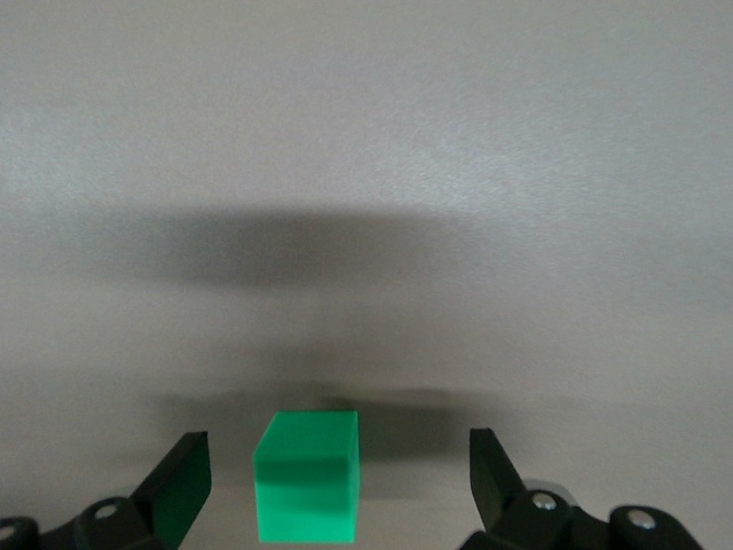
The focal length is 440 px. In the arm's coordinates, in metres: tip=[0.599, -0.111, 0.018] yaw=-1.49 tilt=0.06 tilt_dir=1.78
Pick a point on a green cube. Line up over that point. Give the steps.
Green cube: pixel (306, 477)
Going straight down, the gripper lands at: (340, 438)
Gap right in the picture ≈ -0.009 m
Gap up in the picture ≈ -0.005 m
Picture right, in the arm's axes = (cos(yaw), sin(yaw)) = (cos(-1.49), sin(-1.49)) = (0.081, -0.997)
Picture up, in the arm's axes = (-sin(yaw), cos(yaw)) = (0.997, 0.081)
Move = gap right × picture right + gap up × picture up = -0.009 × (0.081, -0.997) + (-0.005) × (0.997, 0.081) = (-0.006, 0.009) m
Goal = tip + move = (0.599, -0.111) + (-0.006, 0.009) = (0.593, -0.102) m
Distance to move = √((-0.006)² + 0.009²) = 0.011 m
Lined up to begin with (within 0.02 m)? 0.011 < 0.02, so yes
